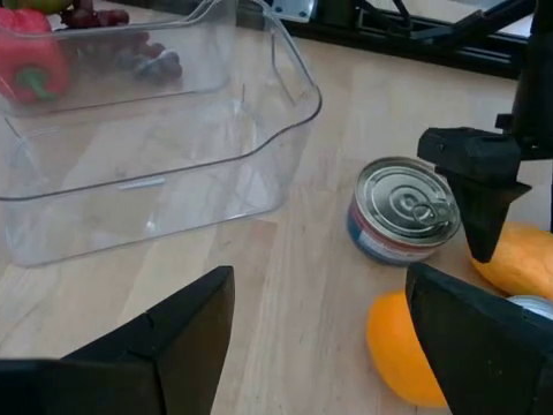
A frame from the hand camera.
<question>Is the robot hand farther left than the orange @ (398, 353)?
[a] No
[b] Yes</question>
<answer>[b]</answer>
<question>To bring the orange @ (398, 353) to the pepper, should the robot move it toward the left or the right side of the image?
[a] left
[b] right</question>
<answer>[a]</answer>
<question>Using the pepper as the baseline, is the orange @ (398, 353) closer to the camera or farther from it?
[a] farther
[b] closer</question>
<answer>[b]</answer>
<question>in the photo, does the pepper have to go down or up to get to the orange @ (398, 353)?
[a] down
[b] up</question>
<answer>[a]</answer>
